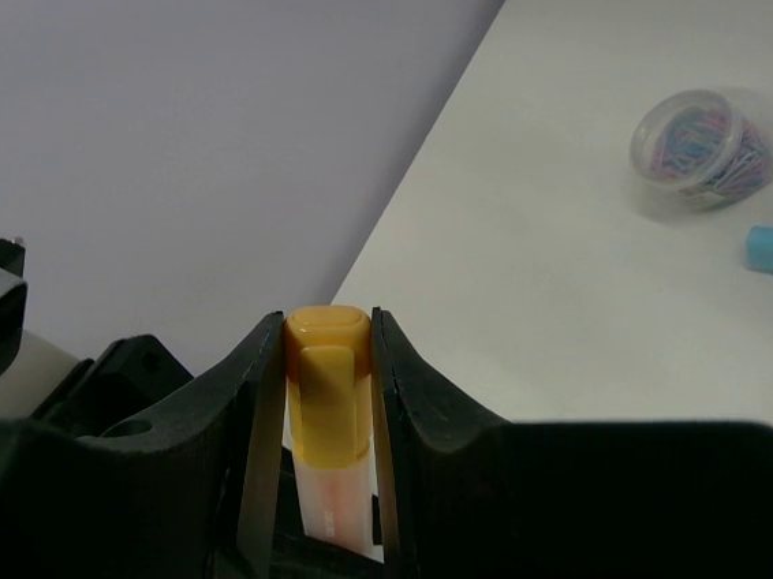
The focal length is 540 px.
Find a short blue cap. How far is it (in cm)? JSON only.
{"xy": [764, 243], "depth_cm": 27.8}
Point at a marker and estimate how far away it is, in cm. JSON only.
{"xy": [327, 339], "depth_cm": 13.5}
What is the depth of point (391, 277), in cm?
56.3
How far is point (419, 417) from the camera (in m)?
0.08
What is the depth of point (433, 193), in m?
0.56
